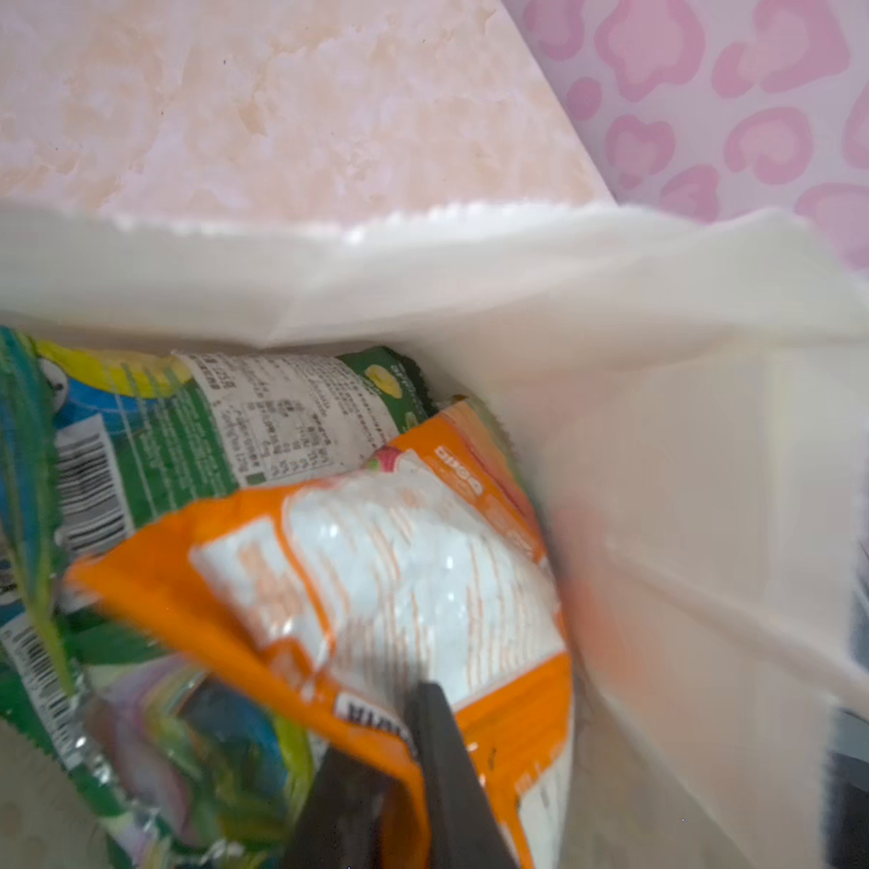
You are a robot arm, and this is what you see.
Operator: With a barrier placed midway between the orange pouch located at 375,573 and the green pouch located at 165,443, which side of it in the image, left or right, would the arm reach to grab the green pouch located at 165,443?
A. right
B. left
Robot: B
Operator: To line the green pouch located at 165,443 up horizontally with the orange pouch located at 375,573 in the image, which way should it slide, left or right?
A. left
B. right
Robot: B
